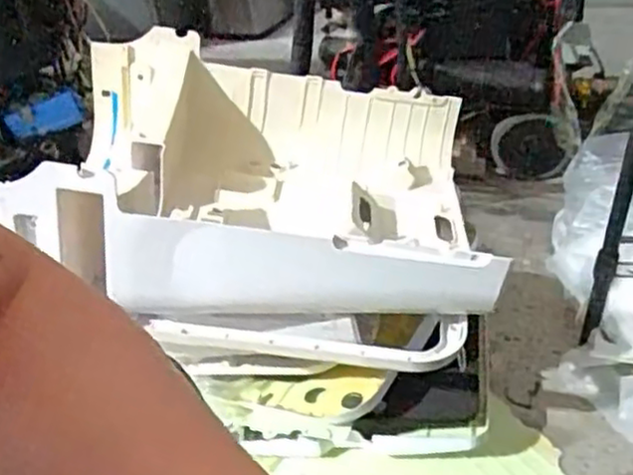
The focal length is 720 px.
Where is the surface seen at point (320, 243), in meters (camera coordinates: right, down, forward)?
(0.004, 0.006, 0.710)

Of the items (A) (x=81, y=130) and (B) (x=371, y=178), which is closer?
(B) (x=371, y=178)

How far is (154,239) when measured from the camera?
2.296ft

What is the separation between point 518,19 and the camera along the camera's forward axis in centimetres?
124.1

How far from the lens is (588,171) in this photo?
1125mm

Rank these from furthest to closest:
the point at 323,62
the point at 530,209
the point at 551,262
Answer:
the point at 323,62 → the point at 530,209 → the point at 551,262

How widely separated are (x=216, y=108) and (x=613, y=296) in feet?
1.976

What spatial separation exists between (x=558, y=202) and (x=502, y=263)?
2.218 feet

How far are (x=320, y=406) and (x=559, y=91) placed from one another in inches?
26.94

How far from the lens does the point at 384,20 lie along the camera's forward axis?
4.253 ft

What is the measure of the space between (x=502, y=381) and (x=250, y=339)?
0.436 metres

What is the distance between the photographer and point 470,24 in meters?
1.267

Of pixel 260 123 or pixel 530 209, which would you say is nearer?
pixel 260 123

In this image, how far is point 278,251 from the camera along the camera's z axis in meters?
0.707

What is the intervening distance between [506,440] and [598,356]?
0.541ft

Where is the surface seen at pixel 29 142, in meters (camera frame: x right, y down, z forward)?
(-0.586, -0.193, 1.447)

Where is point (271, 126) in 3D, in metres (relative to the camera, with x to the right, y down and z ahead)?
(-0.069, -0.168, 1.098)

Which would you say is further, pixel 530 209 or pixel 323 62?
pixel 323 62

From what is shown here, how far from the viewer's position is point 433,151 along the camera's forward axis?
3.472 ft

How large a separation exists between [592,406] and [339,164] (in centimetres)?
47.6

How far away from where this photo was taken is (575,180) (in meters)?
1.137

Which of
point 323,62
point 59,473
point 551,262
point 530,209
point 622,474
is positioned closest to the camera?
point 59,473

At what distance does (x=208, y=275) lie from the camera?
2.371 feet
